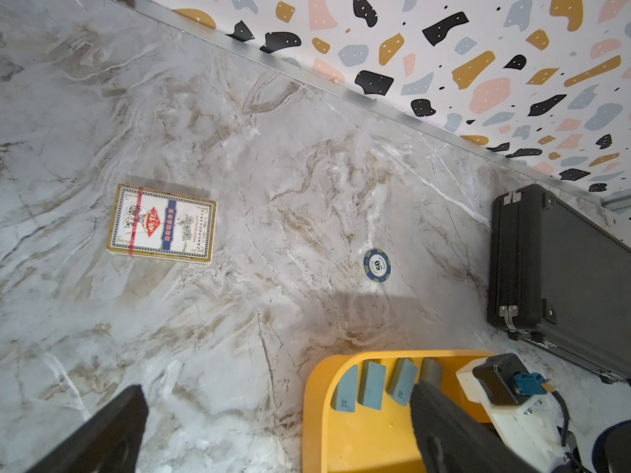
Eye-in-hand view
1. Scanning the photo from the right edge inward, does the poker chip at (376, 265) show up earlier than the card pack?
yes
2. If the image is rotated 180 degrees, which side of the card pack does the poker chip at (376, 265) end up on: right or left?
left
